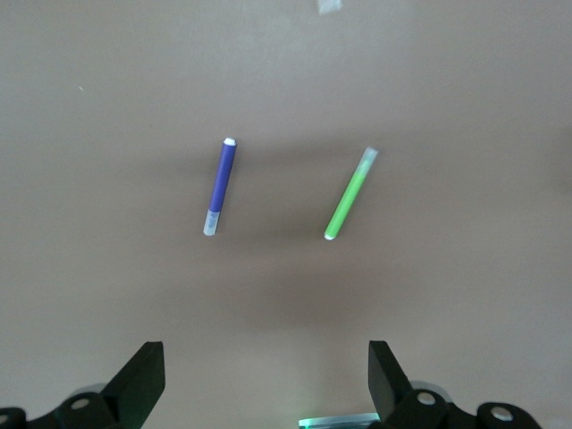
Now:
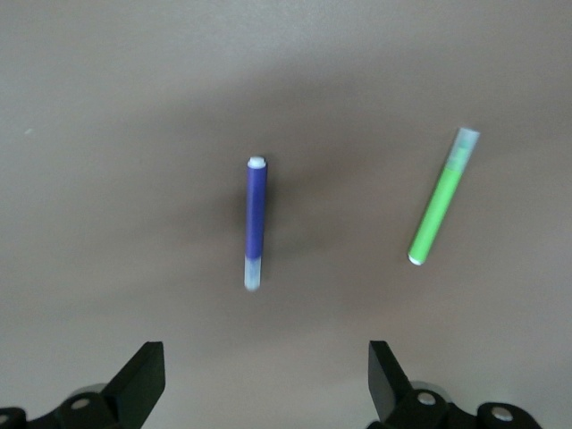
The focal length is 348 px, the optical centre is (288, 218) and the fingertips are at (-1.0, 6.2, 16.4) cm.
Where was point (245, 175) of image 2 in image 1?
[220, 149]
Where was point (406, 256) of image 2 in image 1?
[323, 232]
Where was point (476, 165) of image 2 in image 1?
[376, 175]
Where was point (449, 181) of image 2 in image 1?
[355, 182]
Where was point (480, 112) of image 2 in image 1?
[381, 138]
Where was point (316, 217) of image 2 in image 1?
[264, 191]
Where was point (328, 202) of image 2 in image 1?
[274, 181]
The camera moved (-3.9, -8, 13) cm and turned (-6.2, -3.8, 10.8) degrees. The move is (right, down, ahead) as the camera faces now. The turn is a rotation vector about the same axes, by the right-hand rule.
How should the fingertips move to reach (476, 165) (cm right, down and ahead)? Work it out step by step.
Same point in image 1: (376, 175)
Lens distortion: small
Corrected for the turn = (376, 175) rotated by (6.2, 3.8, -10.8) degrees = (389, 116)
Disparity in x = 389 - 476 = -87 px
Pixels from centre = 389 - 288 = 101 px
Depth = (focal length × move right - pixels from centre × move ahead) / disparity = (348 × (-3.9) - 101 × 13) / (-87) = (-1357.2 - 1313) / (-87) = -2670.2 / (-87) = 30.7 cm
Right of the camera ≈ 16.8 cm
Down from the camera ≈ -4.7 cm
From the fingertips = (right, down, depth) - fingertips = (16.8, -4.7, 30.7) - (-1.0, 6.2, 16.4) = (17.8, -10.9, 14.3) cm
Between the fingers? no
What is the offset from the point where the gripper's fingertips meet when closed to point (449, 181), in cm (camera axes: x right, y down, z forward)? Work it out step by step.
Same point in image 1: (355, 182)
Lens distortion: small
Corrected for the turn = (355, 182) rotated by (6.2, 3.8, -10.8) degrees = (369, 128)
Disparity in x = 369 - 449 = -80 px
Pixels from centre = 369 - 288 = 81 px
Depth = (focal length × move right - pixels from centre × move ahead) / disparity = (348 × (-3.9) - 81 × 13) / (-80) = (-1357.2 - 1053) / (-80) = -2410.2 / (-80) = 30.1 cm
Right of the camera = (x - centre x) × depth / focal length = (449 - 288) × 30.1 / 348 = 13.9 cm
Down from the camera = (y - centre y) × depth / focal length = (181 - 218) × 30.1 / 348 = -3.2 cm
From the fingertips = (right, down, depth) - fingertips = (13.9, -3.2, 30.1) - (-1.0, 6.2, 16.4) = (14.9, -9.4, 13.7) cm
Between the fingers? no
